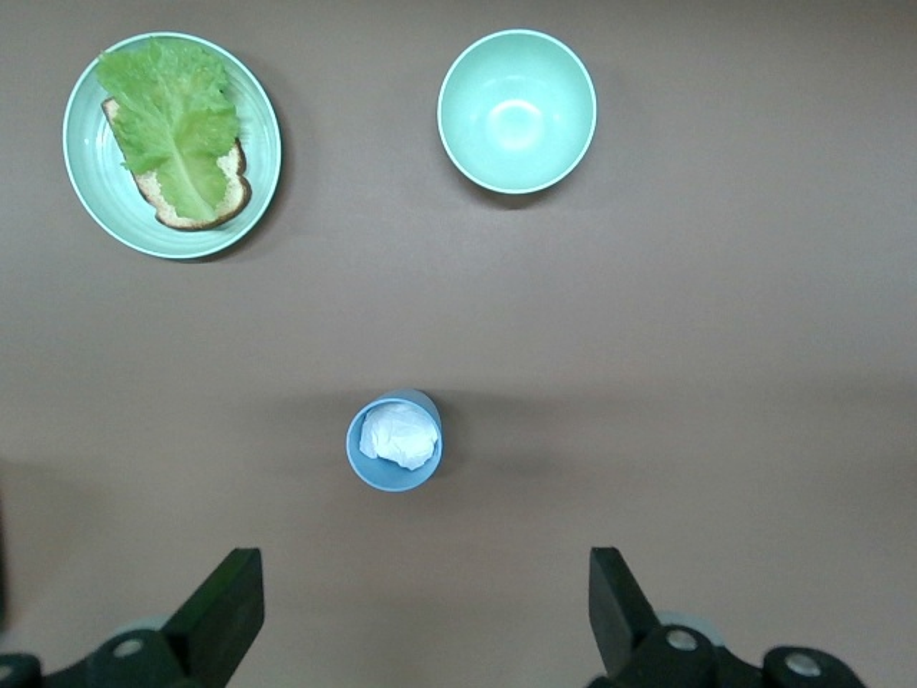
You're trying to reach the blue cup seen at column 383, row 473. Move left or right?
Easy: left.

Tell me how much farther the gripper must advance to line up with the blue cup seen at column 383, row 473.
It's 31.6 centimetres.

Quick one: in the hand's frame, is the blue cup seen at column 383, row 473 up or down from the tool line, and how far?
You'd move 7.4 centimetres down.

